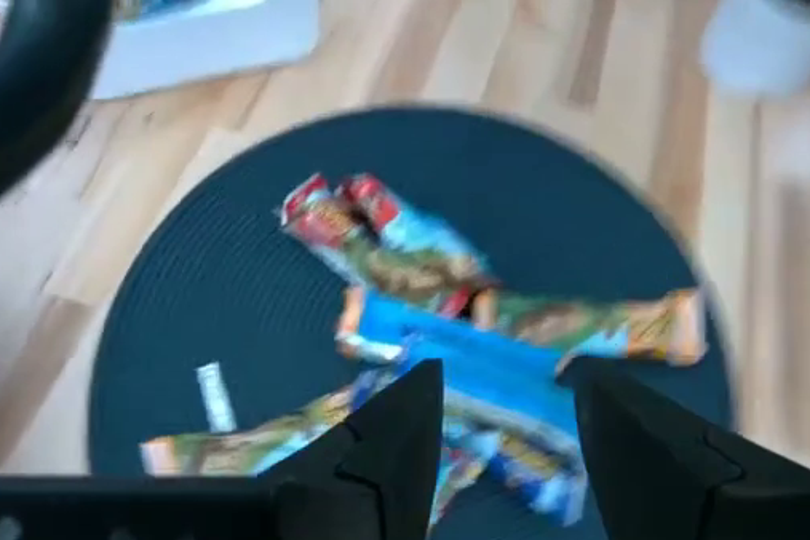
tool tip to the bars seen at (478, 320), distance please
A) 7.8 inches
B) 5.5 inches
A) 7.8 inches
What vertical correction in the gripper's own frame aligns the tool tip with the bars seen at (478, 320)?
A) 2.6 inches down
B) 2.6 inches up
A) 2.6 inches down
